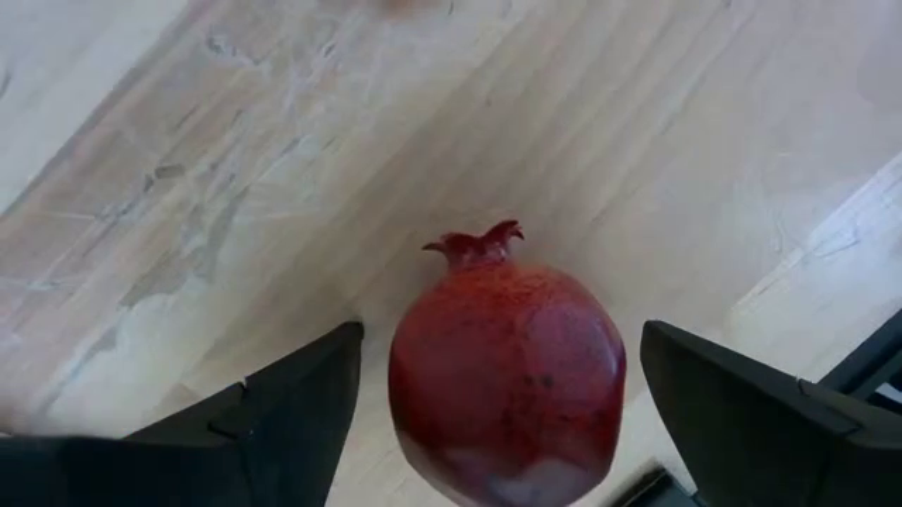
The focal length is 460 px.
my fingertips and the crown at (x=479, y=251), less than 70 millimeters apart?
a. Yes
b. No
a
